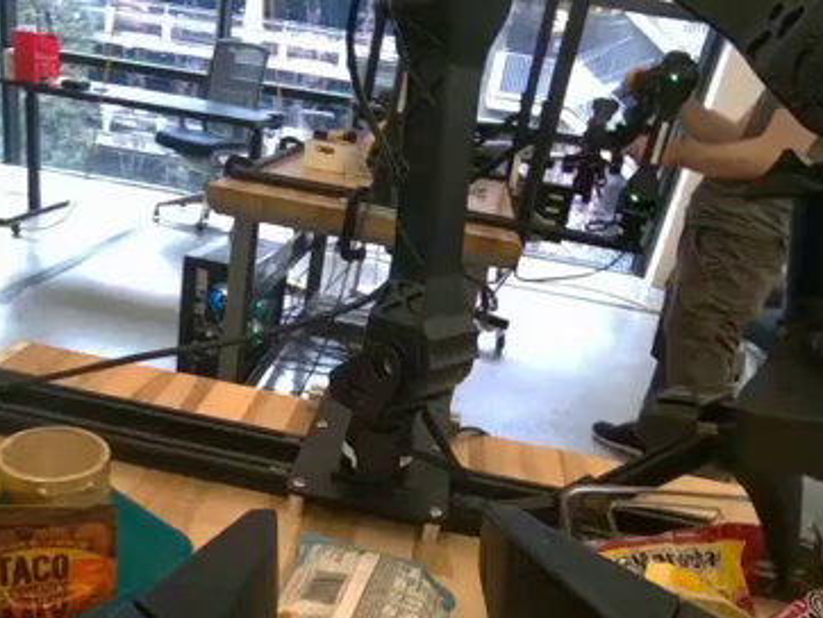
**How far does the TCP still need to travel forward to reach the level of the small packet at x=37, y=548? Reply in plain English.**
The approach depth from the fingertips to the small packet at x=37, y=548 is about 0.215 m.

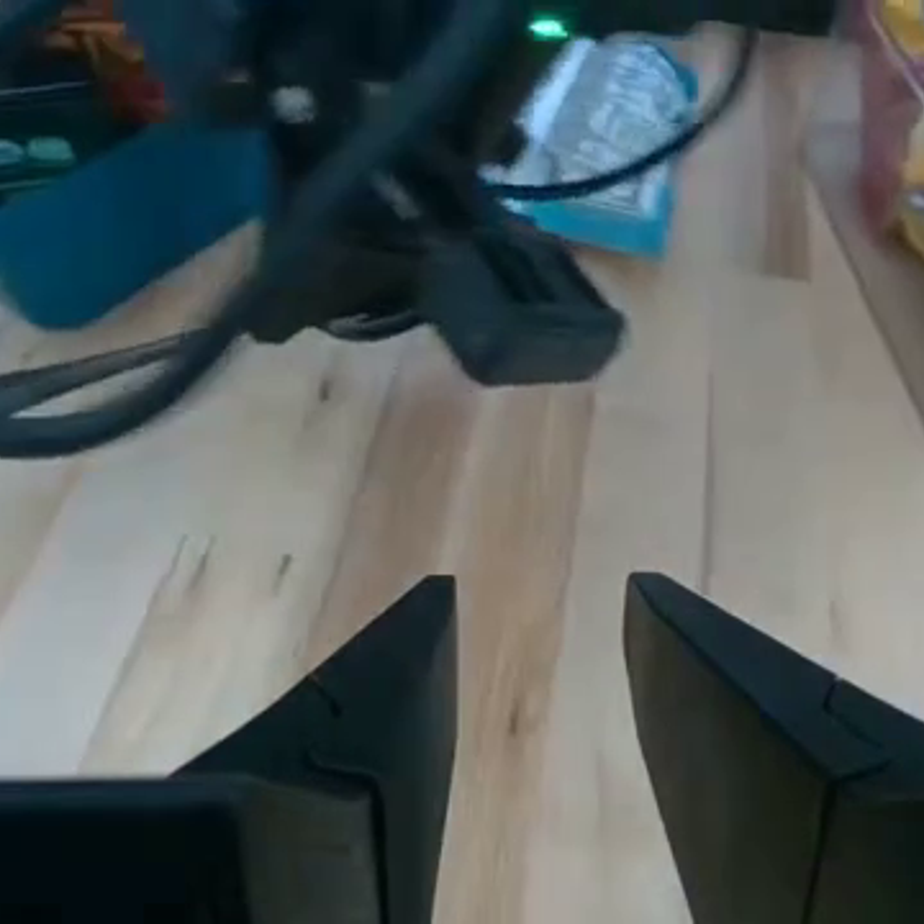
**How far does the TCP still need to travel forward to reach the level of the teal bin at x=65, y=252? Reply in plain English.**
The approach depth from the fingertips to the teal bin at x=65, y=252 is about 0.216 m.

